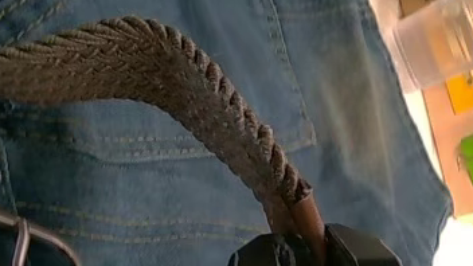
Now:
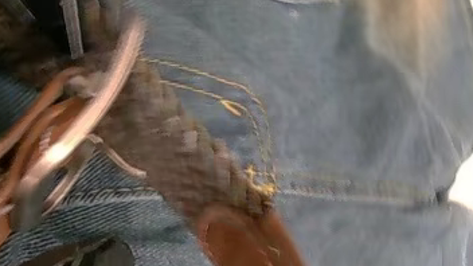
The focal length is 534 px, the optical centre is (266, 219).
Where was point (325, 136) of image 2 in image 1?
hidden
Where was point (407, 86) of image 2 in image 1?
[379, 202]
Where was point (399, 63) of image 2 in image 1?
[370, 185]
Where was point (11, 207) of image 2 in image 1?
moved
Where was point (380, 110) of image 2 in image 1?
[362, 226]
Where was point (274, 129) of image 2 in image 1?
hidden
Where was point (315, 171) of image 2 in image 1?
out of view
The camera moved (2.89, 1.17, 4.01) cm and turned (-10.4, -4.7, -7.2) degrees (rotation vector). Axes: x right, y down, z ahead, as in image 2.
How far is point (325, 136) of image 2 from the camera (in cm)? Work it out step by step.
Same point in image 1: hidden, so can't triangulate
Depth ≈ 25.8 cm
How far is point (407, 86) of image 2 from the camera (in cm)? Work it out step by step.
Same point in image 1: (379, 202)
Lens distortion: small
With the camera's turn undone = (379, 202) rotated by (10.4, 4.7, 7.2) degrees = (436, 120)
Parallax in y = 120 − 86 = 34 px
Pixels from centre = 120 − 219 = -99 px
Depth = (focal length × move down − pixels from centre × move ahead) ÷ parallax = (534 × 1.17 − (-99) × 4.01) ÷ 34 = (624.78 − (-396.99)) ÷ 34 = 1021.77 ÷ 34 = 30.1 cm
